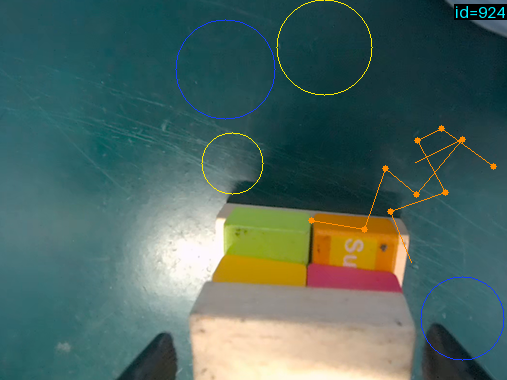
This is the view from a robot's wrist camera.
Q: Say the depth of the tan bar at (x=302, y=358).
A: roughly 9 cm
